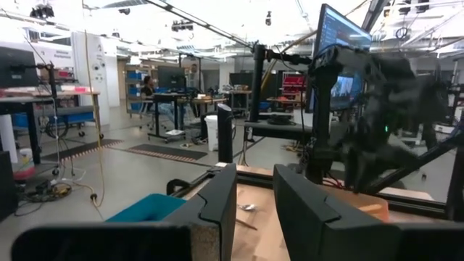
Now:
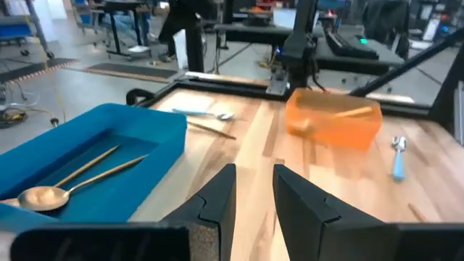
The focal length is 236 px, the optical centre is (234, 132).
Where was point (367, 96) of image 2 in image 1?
[380, 193]
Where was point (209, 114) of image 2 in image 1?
hidden
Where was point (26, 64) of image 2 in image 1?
[80, 143]
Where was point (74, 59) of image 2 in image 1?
[119, 140]
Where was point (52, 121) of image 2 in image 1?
[92, 196]
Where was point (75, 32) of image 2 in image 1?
[123, 117]
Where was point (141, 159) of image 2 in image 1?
hidden
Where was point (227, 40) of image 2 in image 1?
[253, 134]
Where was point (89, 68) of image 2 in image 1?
[131, 148]
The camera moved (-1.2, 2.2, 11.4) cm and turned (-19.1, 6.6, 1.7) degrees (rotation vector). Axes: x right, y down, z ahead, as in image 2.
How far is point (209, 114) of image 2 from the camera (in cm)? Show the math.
Same point in image 1: hidden, so can't triangulate
Depth ≈ 58.3 cm
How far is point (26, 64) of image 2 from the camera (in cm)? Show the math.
Same point in image 1: (80, 143)
Lens distortion: small
Corrected for the turn = (80, 143) rotated by (19.1, -6.6, -1.7) degrees = (30, 65)
Disparity in x = 30 - 26 = 4 px, too small to triangulate
Depth ≈ 359.2 cm
